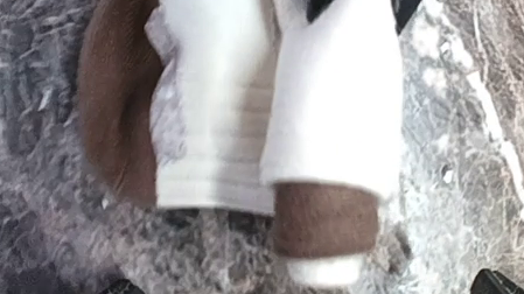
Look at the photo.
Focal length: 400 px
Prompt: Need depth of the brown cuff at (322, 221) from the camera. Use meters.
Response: Estimated at 0.073 m.

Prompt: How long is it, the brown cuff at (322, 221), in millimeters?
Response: It's 21 mm long.

